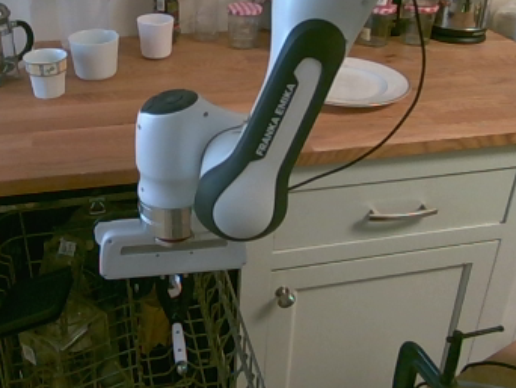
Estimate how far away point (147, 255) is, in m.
0.798
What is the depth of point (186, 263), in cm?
81.0
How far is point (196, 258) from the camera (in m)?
0.809
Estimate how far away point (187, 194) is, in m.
0.743
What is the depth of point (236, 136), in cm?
70.5
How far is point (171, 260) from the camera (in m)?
0.805
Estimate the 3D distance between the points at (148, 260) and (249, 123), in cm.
28.5
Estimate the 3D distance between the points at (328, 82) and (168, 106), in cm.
19.4
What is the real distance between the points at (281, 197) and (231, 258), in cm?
21.1
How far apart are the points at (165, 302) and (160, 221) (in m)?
0.161
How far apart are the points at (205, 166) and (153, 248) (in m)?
0.182
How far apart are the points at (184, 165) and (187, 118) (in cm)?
5.9
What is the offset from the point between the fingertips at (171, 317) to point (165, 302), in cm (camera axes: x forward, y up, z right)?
-2.7, 3.0, -0.8
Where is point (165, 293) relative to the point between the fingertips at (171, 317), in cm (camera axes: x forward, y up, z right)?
-3.4, 4.5, -0.7
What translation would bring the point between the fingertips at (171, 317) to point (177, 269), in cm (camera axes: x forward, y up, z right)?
-5.8, 8.5, 1.0
